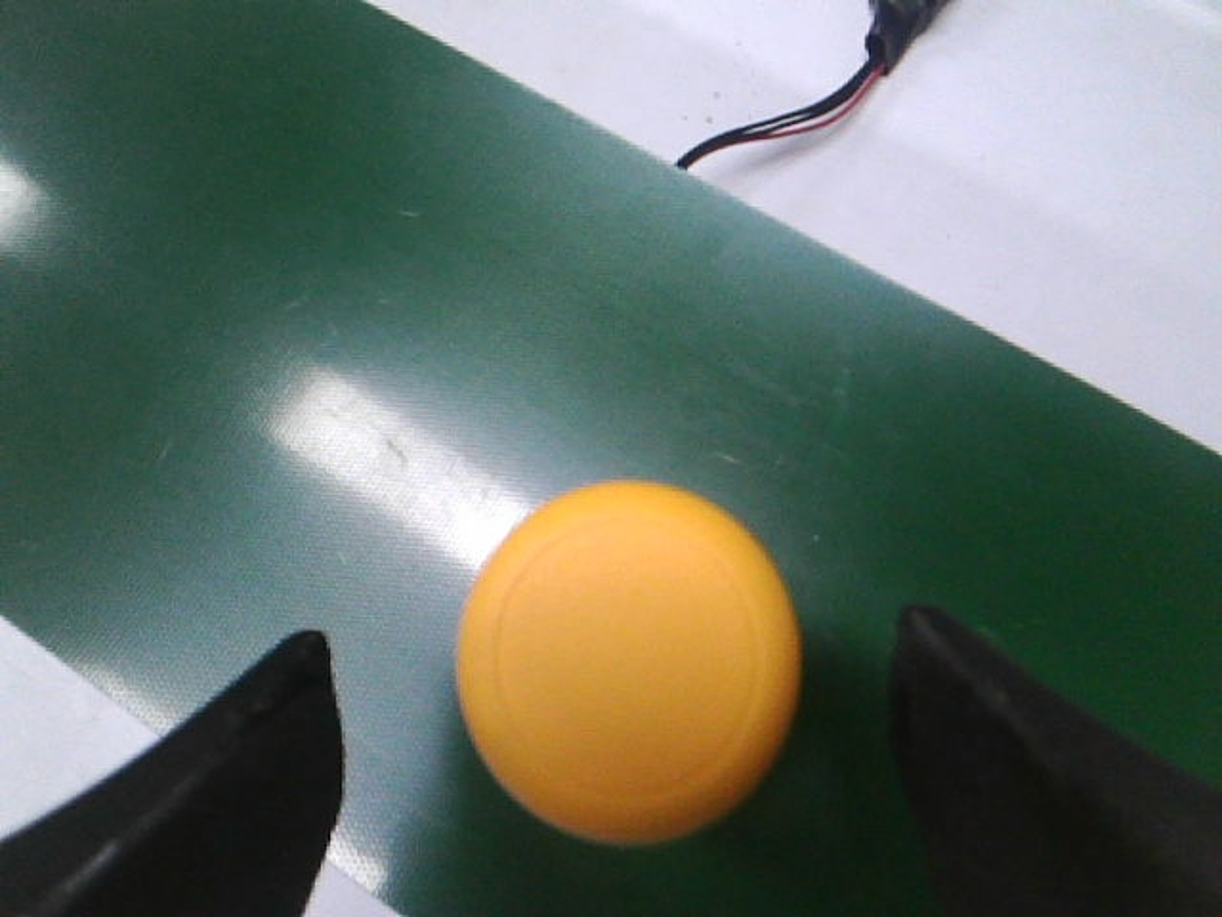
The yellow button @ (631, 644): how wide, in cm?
Roughly 4.3 cm.
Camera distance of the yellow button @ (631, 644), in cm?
Roughly 11.2 cm.
